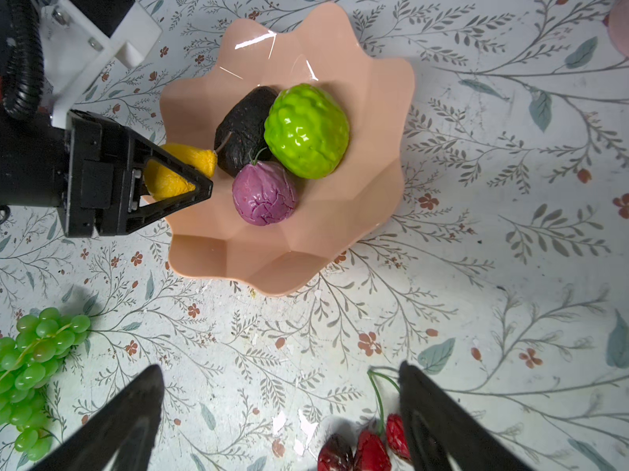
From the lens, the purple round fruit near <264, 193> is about 22.0 cm away.
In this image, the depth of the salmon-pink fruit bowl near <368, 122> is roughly 23.7 cm.
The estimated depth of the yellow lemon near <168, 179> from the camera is 19.6 cm.
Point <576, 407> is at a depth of 20.0 cm.
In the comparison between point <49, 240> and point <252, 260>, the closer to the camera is point <252, 260>.
